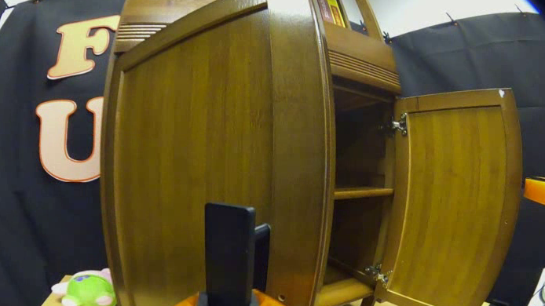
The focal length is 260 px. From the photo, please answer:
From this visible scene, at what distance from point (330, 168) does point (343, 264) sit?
25.36 inches

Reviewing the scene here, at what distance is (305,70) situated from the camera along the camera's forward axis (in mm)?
130

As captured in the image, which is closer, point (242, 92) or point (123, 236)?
point (242, 92)

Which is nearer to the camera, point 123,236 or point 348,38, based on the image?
point 123,236

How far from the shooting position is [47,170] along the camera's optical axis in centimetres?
56.2

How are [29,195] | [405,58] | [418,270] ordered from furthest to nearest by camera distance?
[405,58] > [29,195] > [418,270]

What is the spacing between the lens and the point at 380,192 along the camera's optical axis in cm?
49.1

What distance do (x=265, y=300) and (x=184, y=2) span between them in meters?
0.44

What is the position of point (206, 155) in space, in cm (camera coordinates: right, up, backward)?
(-4.6, -0.2, -17.4)

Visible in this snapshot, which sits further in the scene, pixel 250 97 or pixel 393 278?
pixel 393 278

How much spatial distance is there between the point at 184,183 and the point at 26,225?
87.1 cm

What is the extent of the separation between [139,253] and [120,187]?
95 millimetres

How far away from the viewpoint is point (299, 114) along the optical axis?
0.13 meters

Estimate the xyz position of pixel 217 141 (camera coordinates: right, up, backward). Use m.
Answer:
(-0.038, 0.009, -0.169)

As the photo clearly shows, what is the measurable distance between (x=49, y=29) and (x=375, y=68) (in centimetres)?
112.0

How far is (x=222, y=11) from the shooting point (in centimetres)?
17.3

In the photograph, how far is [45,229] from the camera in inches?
21.76

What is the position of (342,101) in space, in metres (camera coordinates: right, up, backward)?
(0.165, 0.136, -0.556)

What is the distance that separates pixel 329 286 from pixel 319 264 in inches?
21.06

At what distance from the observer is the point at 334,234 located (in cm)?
68.9

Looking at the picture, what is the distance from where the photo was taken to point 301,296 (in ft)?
0.38

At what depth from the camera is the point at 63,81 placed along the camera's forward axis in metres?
0.60

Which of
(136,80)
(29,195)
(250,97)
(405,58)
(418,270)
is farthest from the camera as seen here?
(405,58)
